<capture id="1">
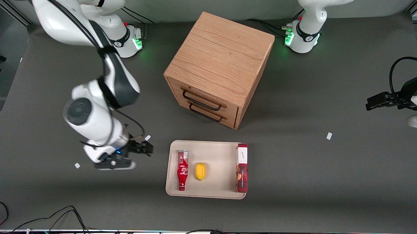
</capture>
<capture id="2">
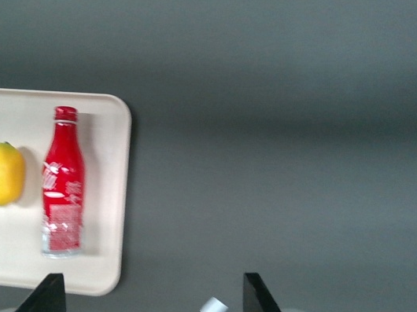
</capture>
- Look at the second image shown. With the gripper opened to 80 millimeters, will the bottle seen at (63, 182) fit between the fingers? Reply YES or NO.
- YES
